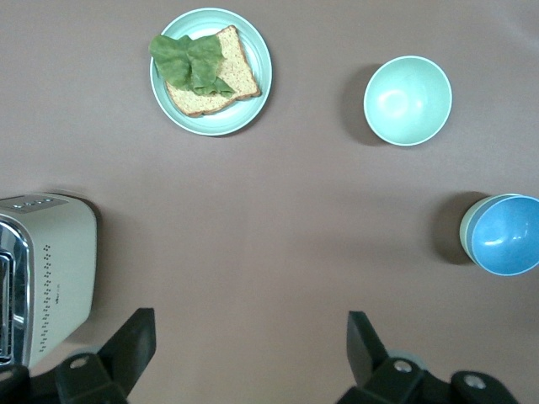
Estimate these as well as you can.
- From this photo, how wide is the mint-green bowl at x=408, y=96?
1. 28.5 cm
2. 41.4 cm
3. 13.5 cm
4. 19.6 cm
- 3. 13.5 cm
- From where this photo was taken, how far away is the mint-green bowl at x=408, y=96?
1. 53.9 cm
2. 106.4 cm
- 1. 53.9 cm
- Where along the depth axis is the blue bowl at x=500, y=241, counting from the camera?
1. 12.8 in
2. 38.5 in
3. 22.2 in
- 3. 22.2 in
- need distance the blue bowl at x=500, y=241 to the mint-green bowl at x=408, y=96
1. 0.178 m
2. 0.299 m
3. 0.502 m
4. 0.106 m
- 2. 0.299 m
